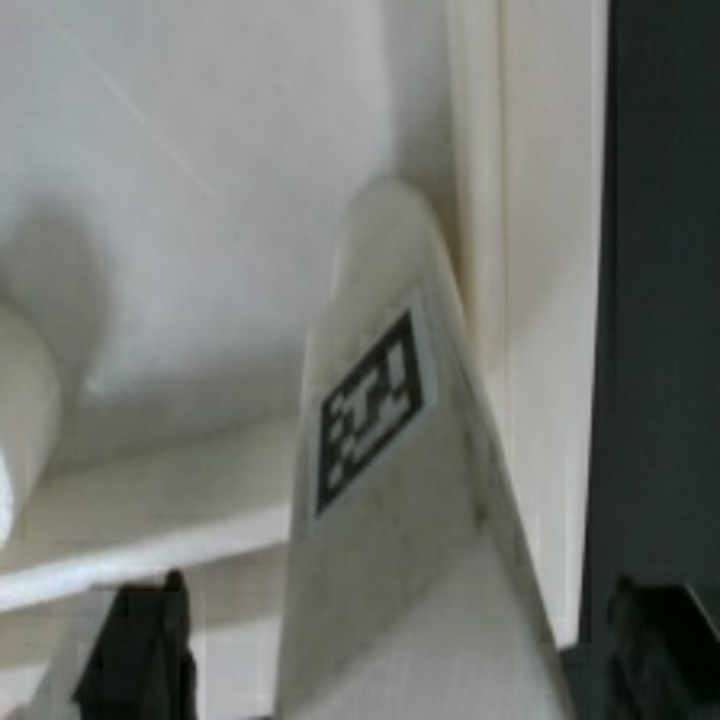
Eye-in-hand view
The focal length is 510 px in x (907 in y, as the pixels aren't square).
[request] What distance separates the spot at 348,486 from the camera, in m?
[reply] about 0.078 m
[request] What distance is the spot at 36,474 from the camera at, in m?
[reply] about 0.139 m
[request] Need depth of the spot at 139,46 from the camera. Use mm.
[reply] about 125 mm
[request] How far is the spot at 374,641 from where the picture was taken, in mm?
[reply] about 60 mm
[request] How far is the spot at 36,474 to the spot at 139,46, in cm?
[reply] about 7.1 cm
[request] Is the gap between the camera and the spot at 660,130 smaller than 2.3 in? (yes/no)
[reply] no
